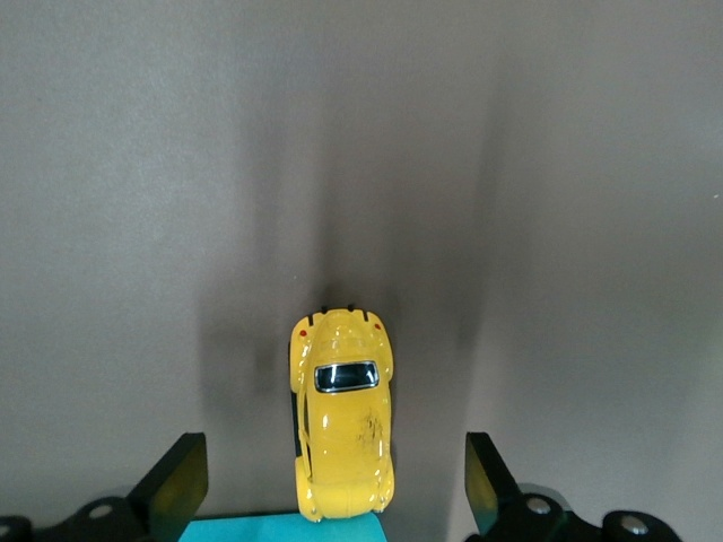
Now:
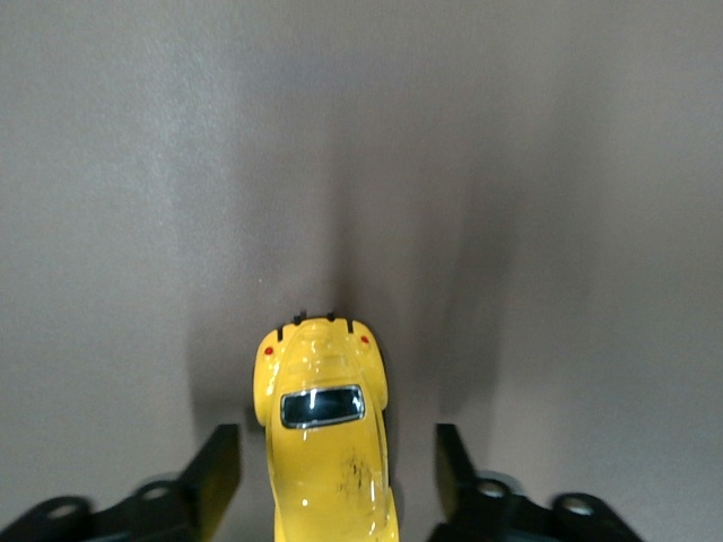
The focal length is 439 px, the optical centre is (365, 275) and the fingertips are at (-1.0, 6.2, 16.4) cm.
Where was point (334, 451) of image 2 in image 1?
[355, 410]
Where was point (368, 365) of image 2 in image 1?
[380, 346]
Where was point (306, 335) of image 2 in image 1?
[332, 322]
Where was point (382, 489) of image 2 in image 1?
[388, 439]
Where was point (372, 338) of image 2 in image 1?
[382, 325]
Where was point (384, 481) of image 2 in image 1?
[390, 433]
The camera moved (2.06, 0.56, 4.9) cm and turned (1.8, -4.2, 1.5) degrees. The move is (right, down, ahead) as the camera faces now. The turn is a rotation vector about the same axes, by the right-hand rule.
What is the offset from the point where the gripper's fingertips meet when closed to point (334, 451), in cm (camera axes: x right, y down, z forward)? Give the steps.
Match in image 1: (355, 410)
Lens distortion: small
Without the rotation = (355, 410) rotated by (-1.8, 4.2, -1.5) degrees = (391, 425)
Parallax in x = 391 - 334 = 57 px
Pixels from centre = 391 - 365 = 26 px
Depth = (focal length * move right - pixels from centre * move ahead) / parallax = (439 * 2.06 - 26 * 4.9) / 57 = (904.34 - 127.4) / 57 = 776.94 / 57 = 13.6 cm
Right of the camera = (x - centre x) * depth / focal length = (334 - 365) * 13.6 / 439 = -1.0 cm
Down from the camera = (y - centre y) * depth / focal length = (451 - 275) * 13.6 / 439 = 5.5 cm
Offset = (right, down, depth) - fingertips = (-1.0, 5.5, 13.6) - (-1.0, 6.2, 16.4) = (0.0, -0.7, -2.8) cm
Between the fingers? maybe
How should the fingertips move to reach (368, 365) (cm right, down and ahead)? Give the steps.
Match in image 1: (380, 346)
Lens distortion: small
Without the rotation = (380, 346) rotated by (-1.8, 4.2, -1.5) degrees = (415, 360)
Parallax in x = 415 - 368 = 47 px
Pixels from centre = 415 - 365 = 50 px
Depth = (focal length * move right - pixels from centre * move ahead) / parallax = (439 * 2.06 - 50 * 4.9) / 47 = (904.34 - 245) / 47 = 659.34 / 47 = 14.0 cm
Right of the camera = (x - centre x) * depth / focal length = (368 - 365) * 14.0 / 439 = 0.1 cm
Down from the camera = (y - centre y) * depth / focal length = (365 - 275) * 14.0 / 439 = 2.9 cm
Offset = (right, down, depth) - fingertips = (0.1, 2.9, 14.0) - (-1.0, 6.2, 16.4) = (1.1, -3.3, -2.4) cm
Between the fingers? no
